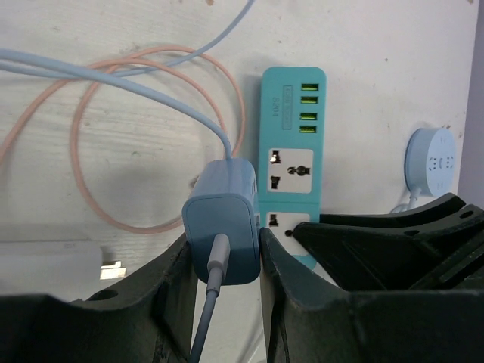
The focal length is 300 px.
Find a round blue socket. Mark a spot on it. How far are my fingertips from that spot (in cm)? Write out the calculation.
Where the fingertips would meet: at (230, 232), depth ≈ 14.8 cm
Round blue socket: at (431, 149), depth ≈ 39.1 cm
Ahead = object depth - fingertip depth = 39.1 - 14.8 = 24.3 cm
Right of the fingertips ≈ 25.5 cm
Down from the fingertips ≈ -7.1 cm
Straight-line distance = sqrt(ahead^2 + right^2 + down^2) = sqrt(24.3^2 + 25.5^2 + (-7.1)^2) = 35.9 cm
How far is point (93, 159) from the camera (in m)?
0.179
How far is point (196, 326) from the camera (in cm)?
21.9
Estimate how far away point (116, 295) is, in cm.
7.4
